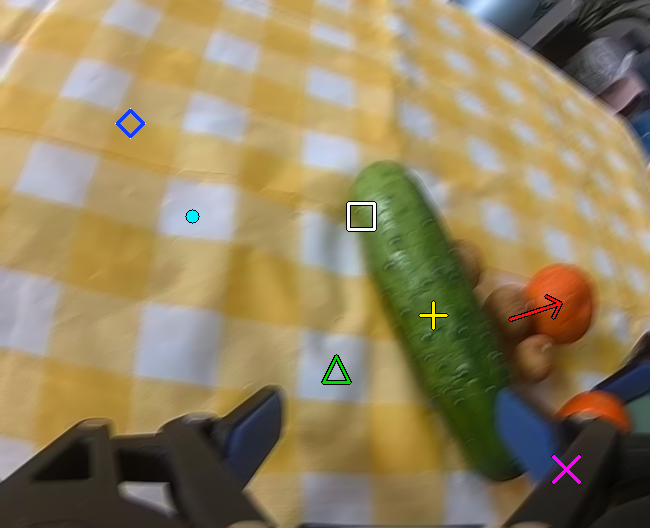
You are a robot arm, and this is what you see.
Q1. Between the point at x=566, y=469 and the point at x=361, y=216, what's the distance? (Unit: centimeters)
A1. Roughly 15.8 centimeters in a straight line.

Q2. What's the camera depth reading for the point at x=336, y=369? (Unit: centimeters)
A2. Close to 18.9 centimeters.

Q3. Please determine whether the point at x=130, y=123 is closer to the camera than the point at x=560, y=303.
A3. Yes.

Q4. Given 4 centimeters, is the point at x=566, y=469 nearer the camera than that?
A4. No.

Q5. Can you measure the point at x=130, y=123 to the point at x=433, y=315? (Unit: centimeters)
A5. 15.6 centimeters

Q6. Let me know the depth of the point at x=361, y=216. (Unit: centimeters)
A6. The camera is 21.5 centimeters from the point at x=361, y=216.

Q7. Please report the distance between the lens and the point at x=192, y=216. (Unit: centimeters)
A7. That's 19.0 centimeters.

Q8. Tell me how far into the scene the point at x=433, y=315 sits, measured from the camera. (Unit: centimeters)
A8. It's 18.9 centimeters away.

